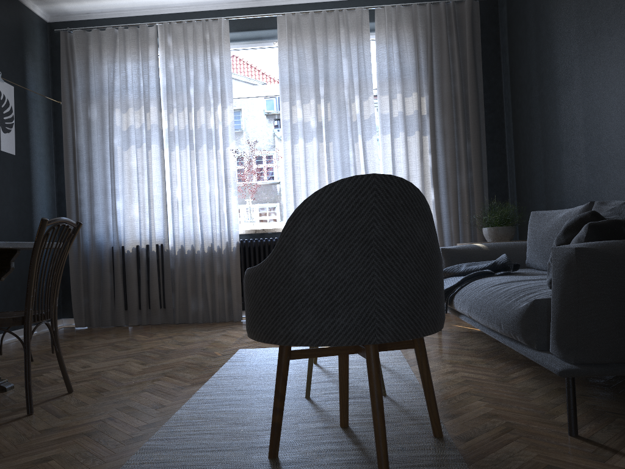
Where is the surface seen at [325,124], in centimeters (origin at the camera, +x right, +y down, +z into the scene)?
(11, -107, 487)

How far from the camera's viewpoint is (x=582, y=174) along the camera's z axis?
11.4 feet

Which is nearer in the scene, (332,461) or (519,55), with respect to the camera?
(332,461)

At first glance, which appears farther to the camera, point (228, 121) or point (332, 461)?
point (228, 121)

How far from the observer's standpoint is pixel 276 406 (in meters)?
1.62

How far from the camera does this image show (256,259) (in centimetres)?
496

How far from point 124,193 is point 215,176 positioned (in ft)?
2.83

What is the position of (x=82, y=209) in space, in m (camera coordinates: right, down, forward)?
(-2.16, -0.31, 5.07)

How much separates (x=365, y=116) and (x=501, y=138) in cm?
129

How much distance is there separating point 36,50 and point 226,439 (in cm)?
464

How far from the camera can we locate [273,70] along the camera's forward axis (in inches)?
210

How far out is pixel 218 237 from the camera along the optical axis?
4.95 m

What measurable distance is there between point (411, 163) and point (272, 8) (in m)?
1.99

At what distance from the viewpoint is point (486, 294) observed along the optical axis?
256 centimetres

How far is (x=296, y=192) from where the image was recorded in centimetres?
488

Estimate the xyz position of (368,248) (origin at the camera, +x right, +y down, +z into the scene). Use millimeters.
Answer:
(149, 15, 1443)

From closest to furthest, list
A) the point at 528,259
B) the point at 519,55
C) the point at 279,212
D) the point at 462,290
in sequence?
the point at 462,290, the point at 528,259, the point at 519,55, the point at 279,212

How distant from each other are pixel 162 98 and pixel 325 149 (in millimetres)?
1577

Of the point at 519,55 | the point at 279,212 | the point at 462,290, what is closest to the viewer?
the point at 462,290

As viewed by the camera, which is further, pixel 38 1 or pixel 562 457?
pixel 38 1

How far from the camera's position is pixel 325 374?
8.74 ft

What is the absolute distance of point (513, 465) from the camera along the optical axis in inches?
58.6

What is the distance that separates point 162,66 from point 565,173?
358 cm
